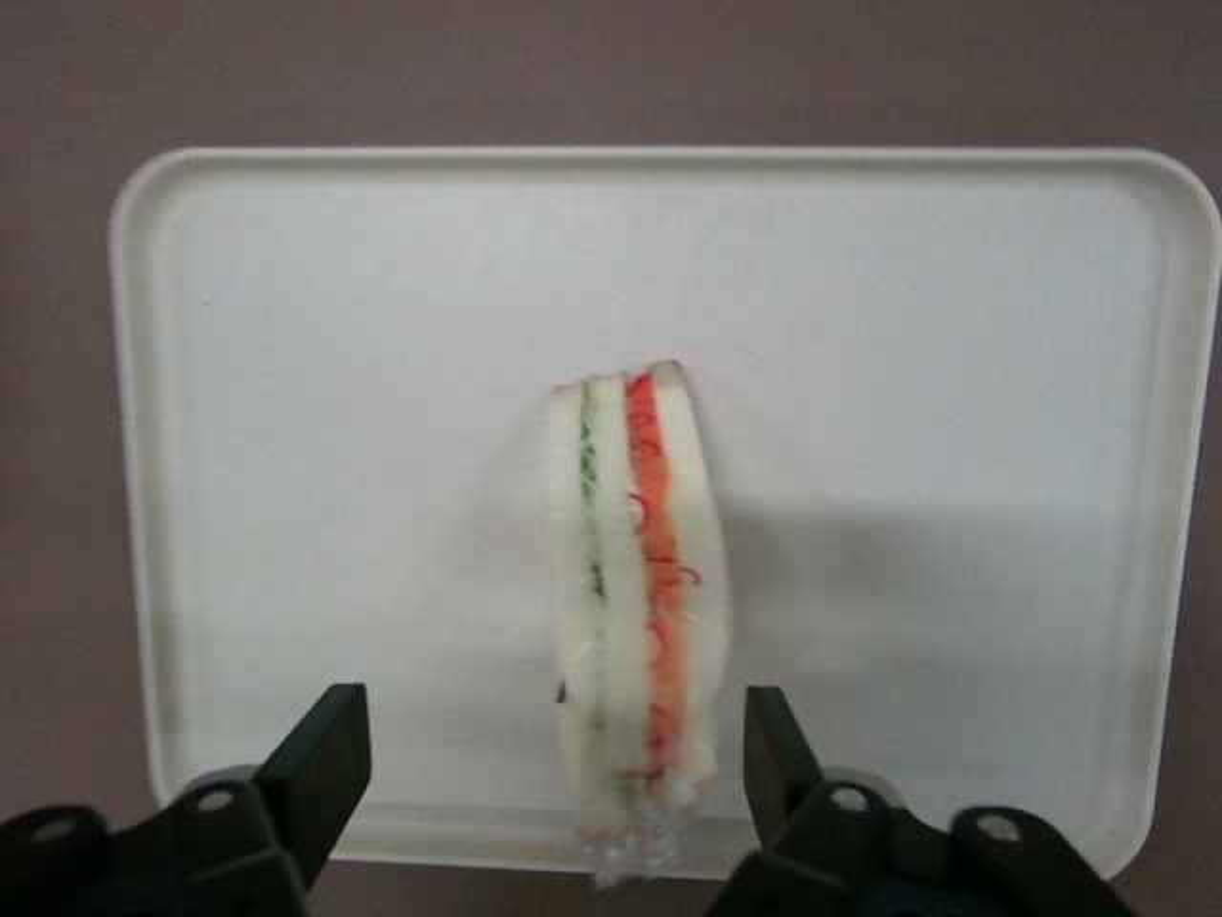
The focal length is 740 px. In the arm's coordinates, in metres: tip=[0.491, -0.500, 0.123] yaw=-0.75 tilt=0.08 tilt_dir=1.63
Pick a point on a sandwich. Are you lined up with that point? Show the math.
Sandwich: pixel (638, 614)
Spot straight below the gripper: (579, 645)
Gap right in the image ≈ 0.016 m
Gap up in the image ≈ 0.008 m
Image right, in the arm's axes = (cos(yaw), sin(yaw)) = (cos(-0.75), sin(-0.75)) = (0.732, -0.682)
Image up, in the arm's axes = (-sin(yaw), cos(yaw)) = (0.682, 0.732)
Move = gap right × image right + gap up × image up = 0.016 × (0.732, -0.682) + 0.008 × (0.682, 0.732) = (0.017, -0.005) m
Target = tip + move = (0.491, -0.500) + (0.017, -0.005) = (0.508, -0.505) m
Distance to move = √(0.017² + (-0.005)²) = 0.018 m
Lined up (within 0.02 m)? 0.018 < 0.02, so yes
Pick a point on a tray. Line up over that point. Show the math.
Tray: pixel (289, 383)
Spot straight below the gripper: (579, 645)
Gap right in the image ≈ -0.114 m
Gap up in the image ≈ 0.073 m
Image right, in the arm's axes = (cos(yaw), sin(yaw)) = (cos(-0.75), sin(-0.75)) = (0.732, -0.682)
Image up, in the arm's axes = (-sin(yaw), cos(yaw)) = (0.682, 0.732)
Move = gap right × image right + gap up × image up = -0.114 × (0.732, -0.682) + 0.073 × (0.682, 0.732) = (-0.034, 0.131) m
Target = tip + move = (0.491, -0.500) + (-0.034, 0.131) = (0.457, -0.369) m
Distance to move = √((-0.034)² + 0.131²) = 0.135 m
Lined up already (within 0.02 m)? 0.135 ≥ 0.02, so no
